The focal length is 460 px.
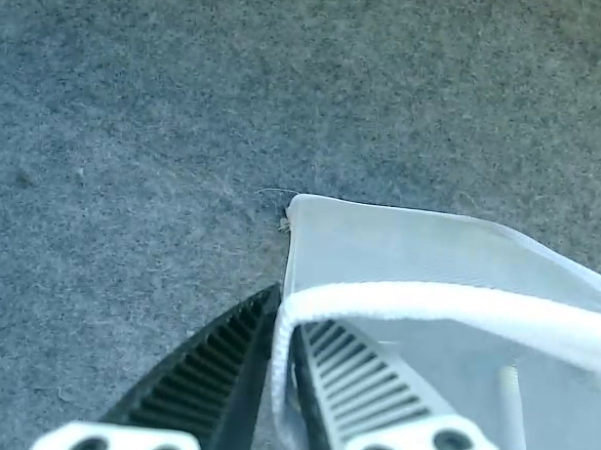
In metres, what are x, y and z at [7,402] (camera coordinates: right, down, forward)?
(-0.163, 0.099, 0.256)

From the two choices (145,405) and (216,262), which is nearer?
(145,405)

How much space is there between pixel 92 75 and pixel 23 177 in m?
0.075

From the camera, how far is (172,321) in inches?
10.80

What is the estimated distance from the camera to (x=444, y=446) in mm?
78

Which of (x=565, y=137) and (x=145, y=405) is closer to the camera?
(x=145, y=405)

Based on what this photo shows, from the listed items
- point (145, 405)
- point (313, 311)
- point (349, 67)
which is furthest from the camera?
point (349, 67)

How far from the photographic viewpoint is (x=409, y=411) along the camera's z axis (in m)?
0.087

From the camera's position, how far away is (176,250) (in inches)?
11.02

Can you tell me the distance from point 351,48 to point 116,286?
8.40 inches

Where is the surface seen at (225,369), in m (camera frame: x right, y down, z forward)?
(-0.016, 0.031, 0.100)

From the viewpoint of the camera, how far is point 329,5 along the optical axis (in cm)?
31.4

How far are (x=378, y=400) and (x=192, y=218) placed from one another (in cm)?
21.3

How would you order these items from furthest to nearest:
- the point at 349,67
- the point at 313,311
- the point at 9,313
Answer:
the point at 349,67 > the point at 9,313 > the point at 313,311

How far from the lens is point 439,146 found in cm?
31.1

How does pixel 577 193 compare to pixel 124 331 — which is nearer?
pixel 124 331

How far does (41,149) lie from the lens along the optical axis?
27.6cm

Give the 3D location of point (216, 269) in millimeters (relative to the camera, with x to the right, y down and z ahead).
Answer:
(-51, 27, 282)

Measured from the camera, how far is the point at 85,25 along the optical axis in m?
0.289

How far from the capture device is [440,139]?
312 mm

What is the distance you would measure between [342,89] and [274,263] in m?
0.123

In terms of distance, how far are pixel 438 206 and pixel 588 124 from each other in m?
0.127

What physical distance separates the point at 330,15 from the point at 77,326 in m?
0.253
